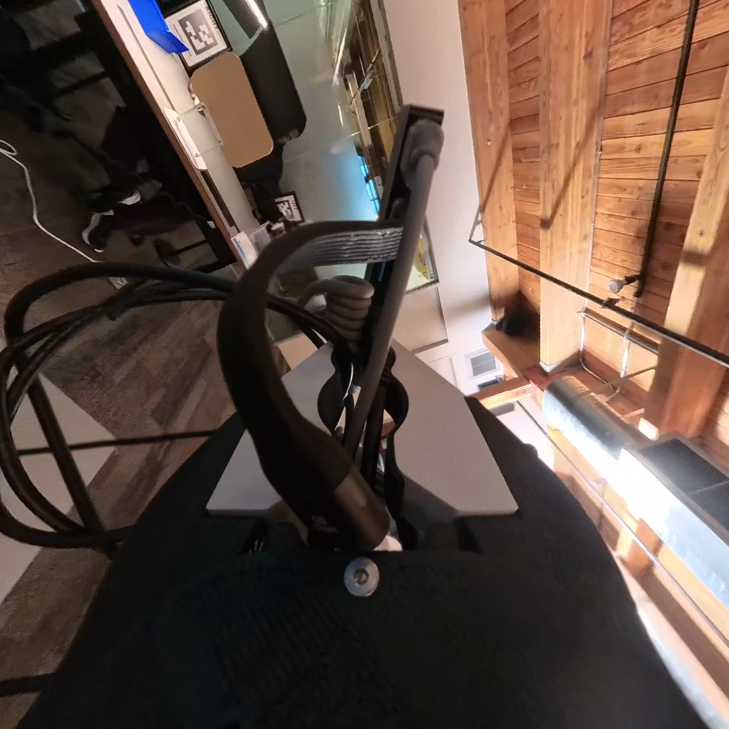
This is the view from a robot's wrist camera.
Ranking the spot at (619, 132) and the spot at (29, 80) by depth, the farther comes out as the spot at (619, 132).
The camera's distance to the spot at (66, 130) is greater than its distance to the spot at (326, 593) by 5.8ft.
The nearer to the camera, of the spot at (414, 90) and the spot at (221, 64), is the spot at (221, 64).
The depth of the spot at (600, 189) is 8.0ft.
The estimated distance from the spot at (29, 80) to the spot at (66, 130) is 1.5ft.
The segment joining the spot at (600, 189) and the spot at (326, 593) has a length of 11.0ft.
